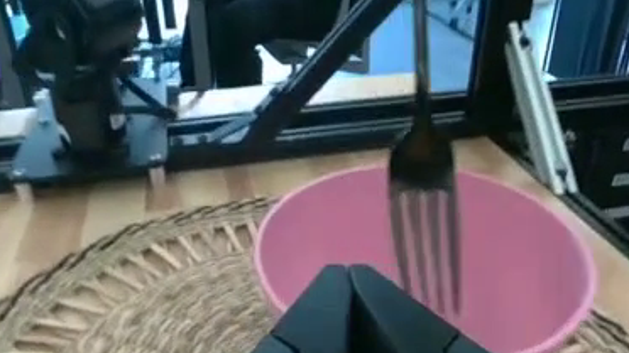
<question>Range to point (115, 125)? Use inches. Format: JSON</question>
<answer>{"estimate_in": 18.5}</answer>
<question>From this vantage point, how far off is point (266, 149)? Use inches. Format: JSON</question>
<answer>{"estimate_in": 19.3}</answer>
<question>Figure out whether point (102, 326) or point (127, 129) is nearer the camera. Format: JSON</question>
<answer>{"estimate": "point (102, 326)"}</answer>
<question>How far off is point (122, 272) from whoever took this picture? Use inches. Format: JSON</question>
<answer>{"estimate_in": 14.1}</answer>
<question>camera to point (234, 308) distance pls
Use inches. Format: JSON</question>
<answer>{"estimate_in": 12.8}</answer>
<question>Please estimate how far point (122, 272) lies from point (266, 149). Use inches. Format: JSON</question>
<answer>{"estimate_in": 7.1}</answer>
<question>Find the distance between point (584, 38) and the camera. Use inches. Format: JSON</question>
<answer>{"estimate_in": 95.9}</answer>
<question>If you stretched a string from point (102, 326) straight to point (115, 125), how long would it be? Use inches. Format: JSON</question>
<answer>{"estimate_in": 8.3}</answer>
